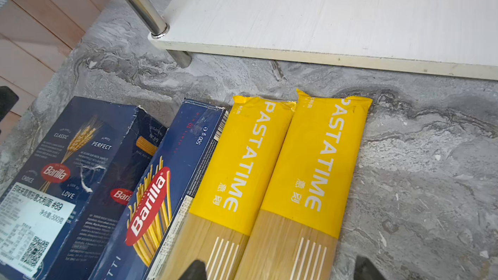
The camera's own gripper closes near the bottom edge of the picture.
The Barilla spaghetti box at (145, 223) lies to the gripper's left.
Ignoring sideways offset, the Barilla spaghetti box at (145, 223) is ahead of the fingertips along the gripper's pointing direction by 13 centimeters.
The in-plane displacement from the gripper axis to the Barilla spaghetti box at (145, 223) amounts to 15 centimeters to the left and 10 centimeters down.
